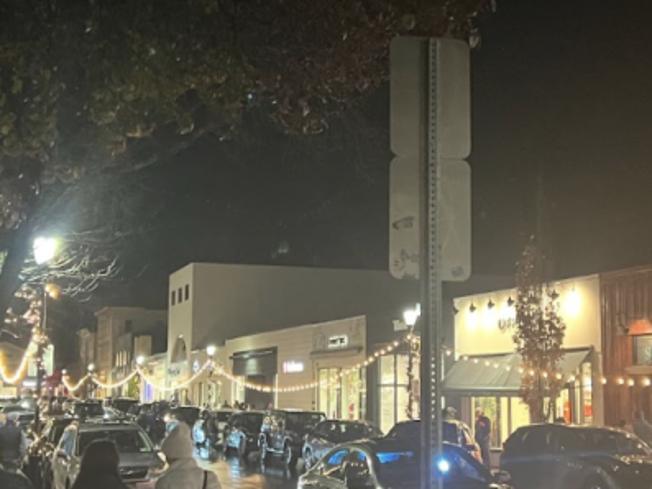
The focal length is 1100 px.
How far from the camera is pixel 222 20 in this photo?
28.7 feet

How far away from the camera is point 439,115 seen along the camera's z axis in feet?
15.4

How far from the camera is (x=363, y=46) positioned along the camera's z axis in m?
8.08

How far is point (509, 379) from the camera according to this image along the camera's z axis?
3348 cm

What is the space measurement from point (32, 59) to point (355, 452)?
23.6ft

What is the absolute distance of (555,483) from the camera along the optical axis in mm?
20172

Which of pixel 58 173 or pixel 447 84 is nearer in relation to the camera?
pixel 447 84

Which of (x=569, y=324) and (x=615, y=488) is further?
(x=569, y=324)

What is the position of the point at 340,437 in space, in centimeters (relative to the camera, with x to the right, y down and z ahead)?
(41, 526, 2977)

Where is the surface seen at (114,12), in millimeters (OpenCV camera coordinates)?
(-1702, -1866, 8932)

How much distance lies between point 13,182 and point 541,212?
20.4 metres

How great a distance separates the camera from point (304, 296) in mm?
75392

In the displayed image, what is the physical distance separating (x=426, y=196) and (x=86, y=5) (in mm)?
5354

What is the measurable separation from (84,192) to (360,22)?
14154 mm

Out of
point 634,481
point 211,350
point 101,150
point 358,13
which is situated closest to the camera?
point 358,13

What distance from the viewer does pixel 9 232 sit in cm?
1788

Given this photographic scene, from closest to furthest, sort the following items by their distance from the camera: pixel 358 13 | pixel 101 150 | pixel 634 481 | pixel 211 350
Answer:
pixel 358 13, pixel 101 150, pixel 634 481, pixel 211 350

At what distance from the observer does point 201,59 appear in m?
9.06

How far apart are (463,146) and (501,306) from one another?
3086cm

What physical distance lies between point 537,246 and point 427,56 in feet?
89.8

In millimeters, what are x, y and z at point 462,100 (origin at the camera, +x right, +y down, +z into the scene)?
(593, -623, 4785)

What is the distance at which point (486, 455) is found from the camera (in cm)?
2593

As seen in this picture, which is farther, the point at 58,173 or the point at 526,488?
the point at 526,488
